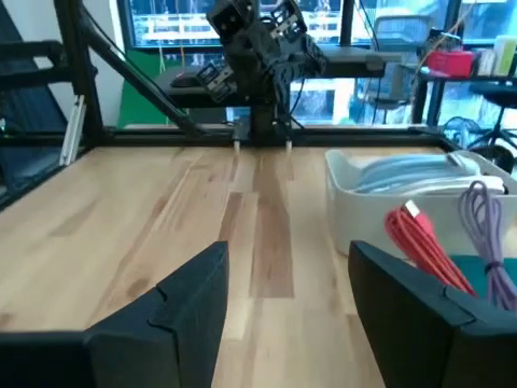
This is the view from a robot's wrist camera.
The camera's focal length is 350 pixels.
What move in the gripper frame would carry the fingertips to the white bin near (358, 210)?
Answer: Right by 8.8 cm, down by 8.3 cm and forward by 22.9 cm
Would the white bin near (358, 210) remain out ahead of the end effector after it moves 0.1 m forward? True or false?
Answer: True
